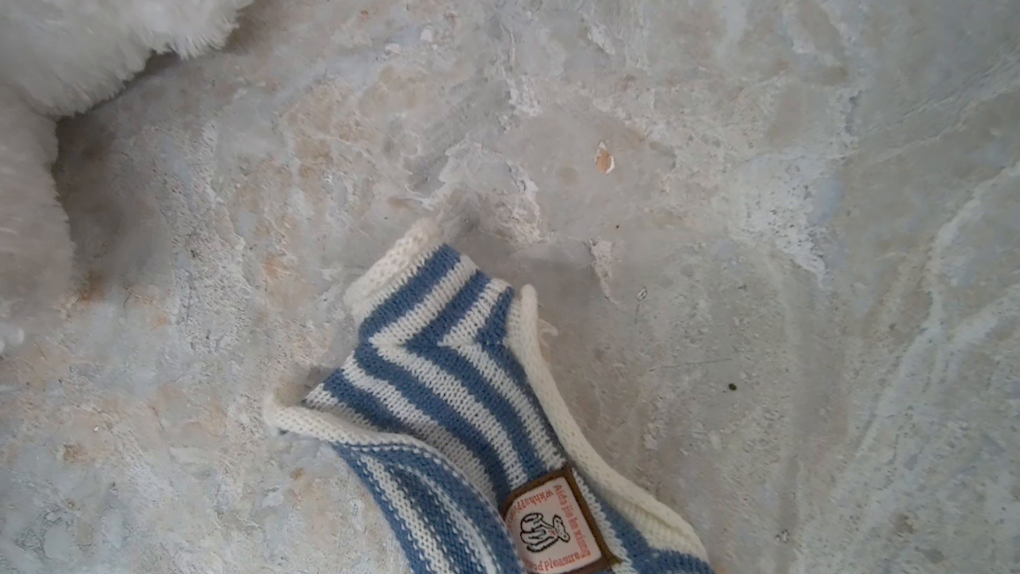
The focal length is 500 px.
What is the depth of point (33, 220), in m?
0.177
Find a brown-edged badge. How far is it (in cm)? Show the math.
Pixel: (556, 531)
Edges: (517, 550), (589, 515)
Size in pixels = sqrt((589 - 517)^2 + (550 - 515)^2) = 80 px
True size ≈ 2.8 cm
Distance = focal length * true size / size in pixels = 500 * 2.8 / 80 = 17.5 cm
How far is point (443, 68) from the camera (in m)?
0.213
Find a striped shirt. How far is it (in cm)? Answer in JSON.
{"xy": [460, 409], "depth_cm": 18.2}
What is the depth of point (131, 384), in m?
0.201
